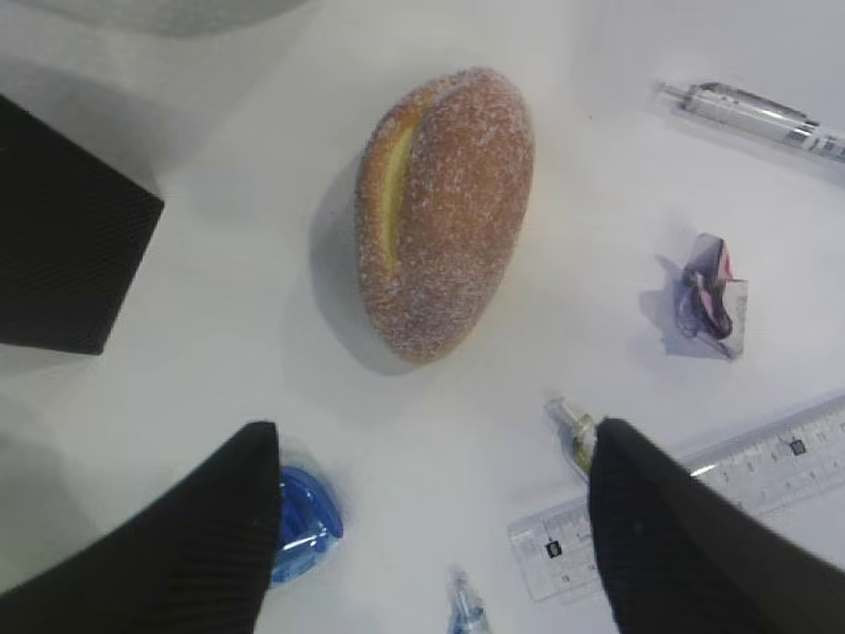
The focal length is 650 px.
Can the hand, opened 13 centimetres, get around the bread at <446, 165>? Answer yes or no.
yes
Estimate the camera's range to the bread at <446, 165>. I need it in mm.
214 millimetres
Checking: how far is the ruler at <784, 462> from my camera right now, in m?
0.246 metres
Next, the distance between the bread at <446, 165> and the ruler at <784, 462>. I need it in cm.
16.9 centimetres
